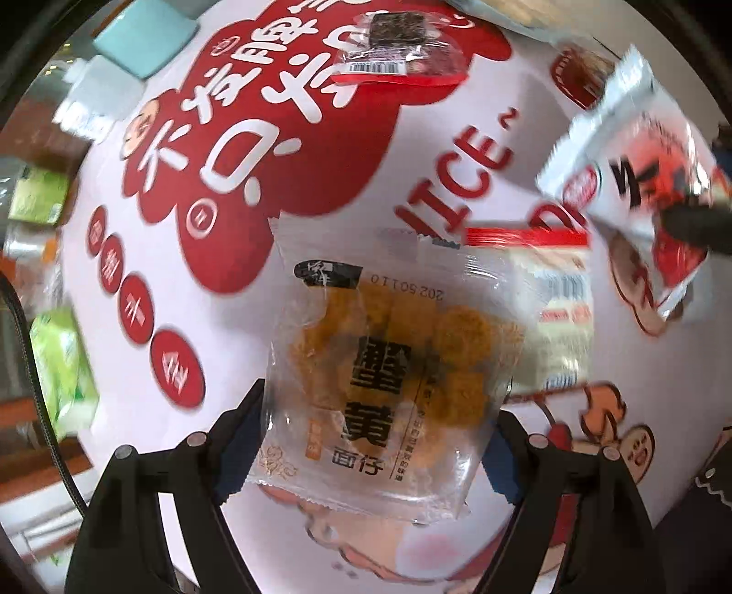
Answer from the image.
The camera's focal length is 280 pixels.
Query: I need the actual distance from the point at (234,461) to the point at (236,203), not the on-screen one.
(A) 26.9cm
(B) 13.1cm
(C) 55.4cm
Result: B
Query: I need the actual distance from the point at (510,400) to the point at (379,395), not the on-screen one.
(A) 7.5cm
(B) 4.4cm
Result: A
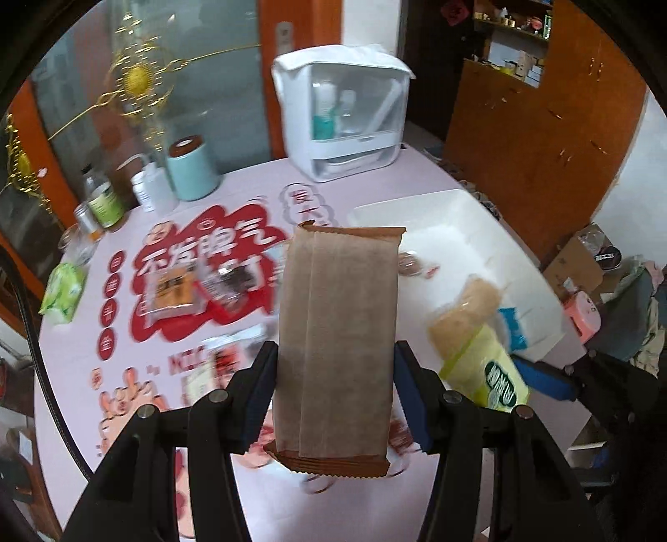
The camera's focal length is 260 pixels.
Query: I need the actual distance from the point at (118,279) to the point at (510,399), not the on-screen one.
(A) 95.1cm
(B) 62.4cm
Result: B
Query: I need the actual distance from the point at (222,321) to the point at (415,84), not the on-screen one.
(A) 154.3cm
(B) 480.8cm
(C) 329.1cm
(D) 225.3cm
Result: C
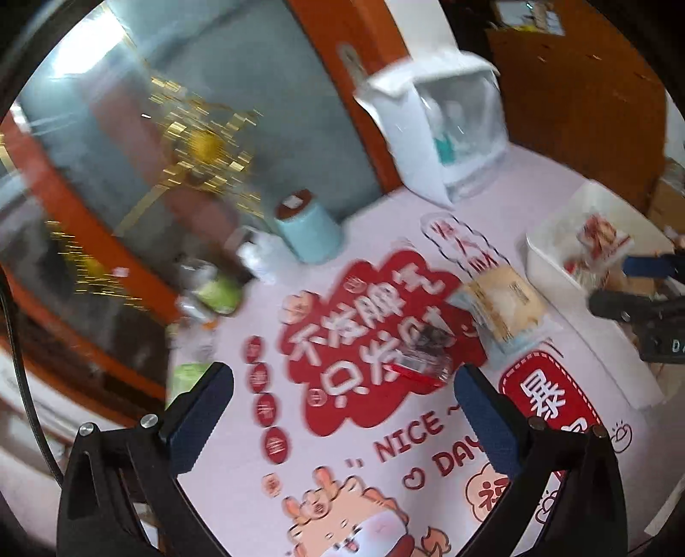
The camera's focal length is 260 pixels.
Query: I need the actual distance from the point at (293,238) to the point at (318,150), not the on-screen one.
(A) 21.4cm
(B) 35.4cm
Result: A
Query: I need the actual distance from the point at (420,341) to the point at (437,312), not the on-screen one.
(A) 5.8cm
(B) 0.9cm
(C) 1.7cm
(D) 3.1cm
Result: A
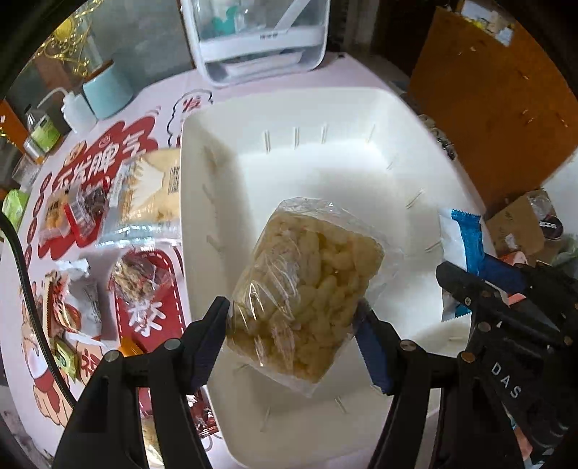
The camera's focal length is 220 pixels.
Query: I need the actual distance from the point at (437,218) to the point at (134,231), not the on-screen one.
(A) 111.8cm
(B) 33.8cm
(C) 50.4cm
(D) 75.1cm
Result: B
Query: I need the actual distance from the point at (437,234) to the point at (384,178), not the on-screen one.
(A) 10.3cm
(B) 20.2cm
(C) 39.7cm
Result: A
